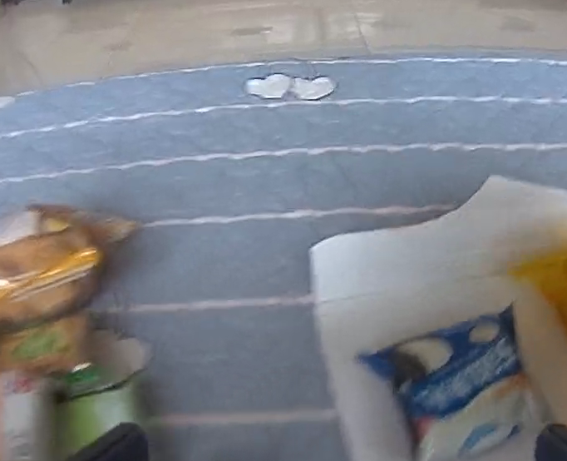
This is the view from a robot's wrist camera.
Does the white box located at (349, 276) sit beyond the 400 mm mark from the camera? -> No.
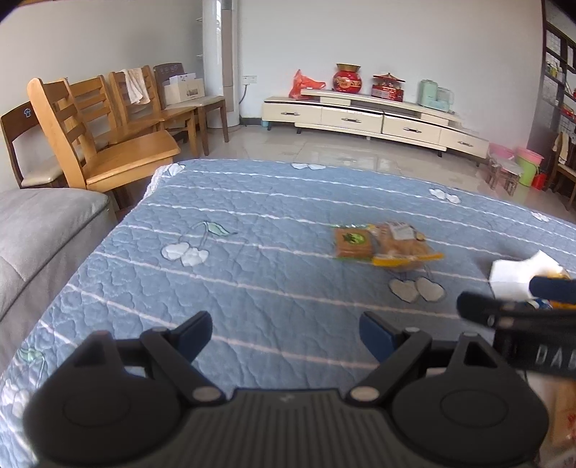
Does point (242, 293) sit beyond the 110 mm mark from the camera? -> Yes.
